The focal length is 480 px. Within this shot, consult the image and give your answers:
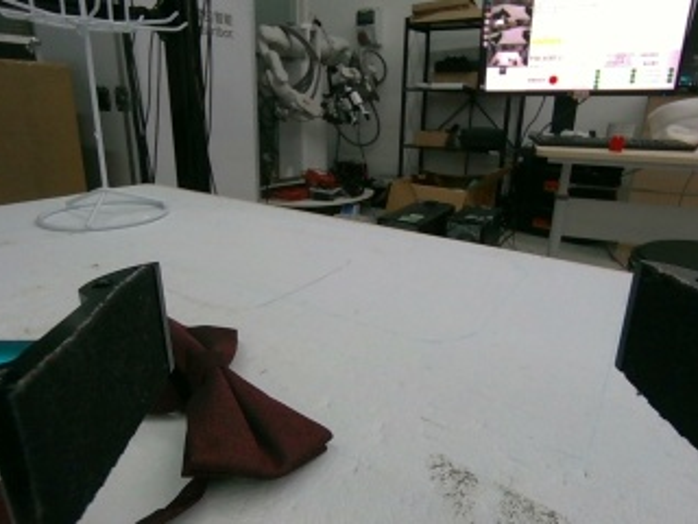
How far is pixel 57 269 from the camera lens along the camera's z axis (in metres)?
0.376

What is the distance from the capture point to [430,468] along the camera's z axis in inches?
7.13

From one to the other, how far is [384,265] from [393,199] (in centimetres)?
242.7

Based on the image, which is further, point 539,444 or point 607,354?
point 607,354

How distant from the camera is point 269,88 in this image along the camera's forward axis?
2826 mm

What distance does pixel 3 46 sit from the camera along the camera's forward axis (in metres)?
1.746

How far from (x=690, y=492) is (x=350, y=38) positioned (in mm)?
3539

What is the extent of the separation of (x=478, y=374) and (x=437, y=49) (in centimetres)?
328.5

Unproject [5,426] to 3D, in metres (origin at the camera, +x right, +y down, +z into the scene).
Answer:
(-0.039, 0.019, 0.053)

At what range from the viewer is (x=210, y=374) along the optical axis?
0.197 metres

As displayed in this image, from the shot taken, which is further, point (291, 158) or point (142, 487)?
point (291, 158)

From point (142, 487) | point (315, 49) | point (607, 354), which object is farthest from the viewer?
point (315, 49)

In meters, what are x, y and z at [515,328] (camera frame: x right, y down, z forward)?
(0.102, 0.041, 0.293)

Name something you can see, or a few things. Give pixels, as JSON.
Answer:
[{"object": "bow tie", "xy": [230, 420]}]

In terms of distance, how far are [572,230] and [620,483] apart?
5.745ft

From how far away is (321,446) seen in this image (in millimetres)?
181

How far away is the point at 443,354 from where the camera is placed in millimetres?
261

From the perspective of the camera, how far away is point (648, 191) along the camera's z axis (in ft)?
6.949
